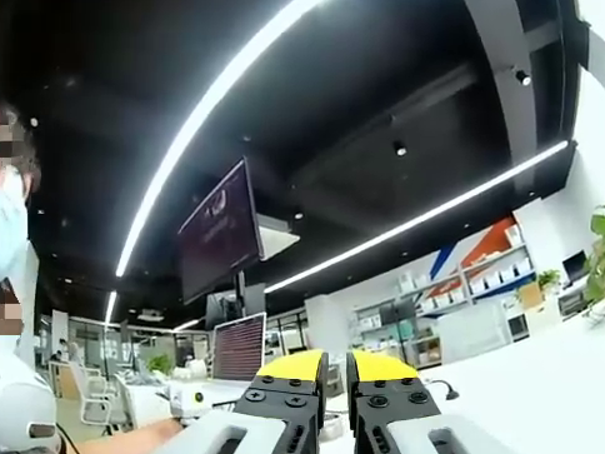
(1) How far is the spot at [503, 224] from where the picture was taken?
Solution: 14.5 feet.
(2) What's the distance from my viewpoint to the spot at [381, 128]?
Solution: 9.2 feet.
(3) In this picture, how far from the camera is the spot at [464, 208]?
Solution: 14.1 feet.
